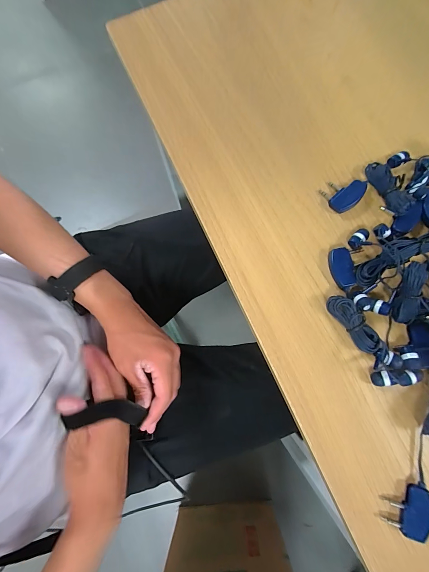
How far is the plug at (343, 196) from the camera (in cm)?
26.1
